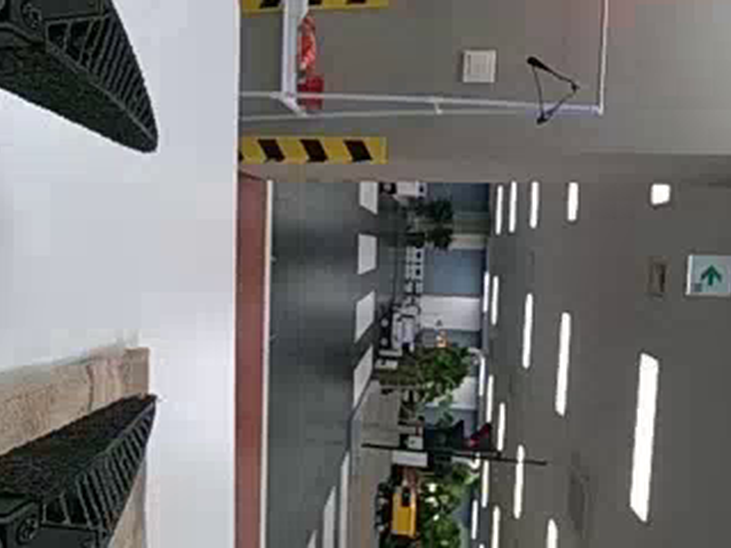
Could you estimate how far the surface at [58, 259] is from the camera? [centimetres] 28.1 cm.
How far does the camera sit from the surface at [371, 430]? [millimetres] 7616 mm.
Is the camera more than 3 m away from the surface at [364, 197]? Yes.
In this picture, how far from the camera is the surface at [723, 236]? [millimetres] 2957 mm.
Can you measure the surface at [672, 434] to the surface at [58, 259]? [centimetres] 408.4 cm.
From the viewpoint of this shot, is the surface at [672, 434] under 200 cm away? No.
